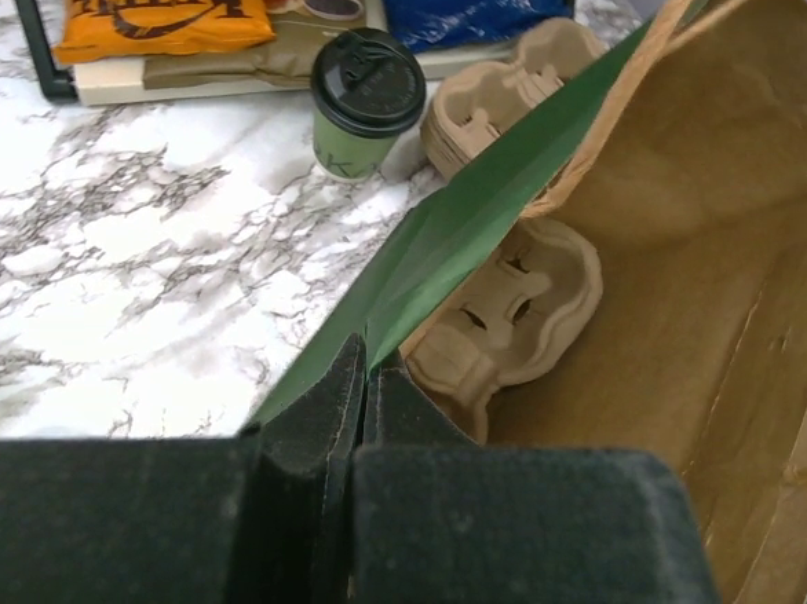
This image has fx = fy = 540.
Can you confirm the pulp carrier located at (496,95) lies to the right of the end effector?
Yes
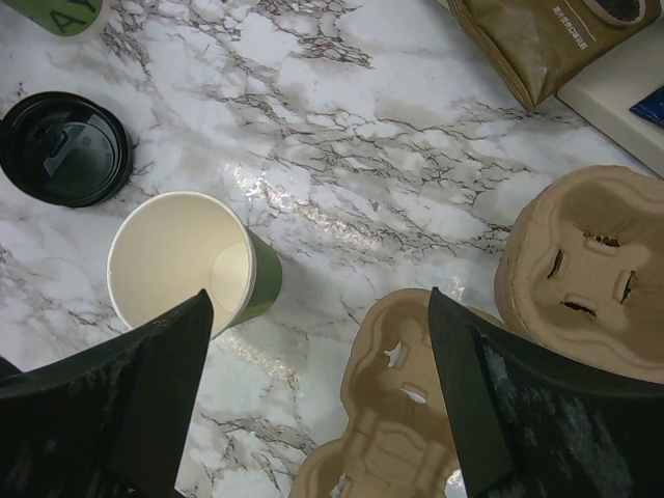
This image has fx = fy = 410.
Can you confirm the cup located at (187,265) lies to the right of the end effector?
No
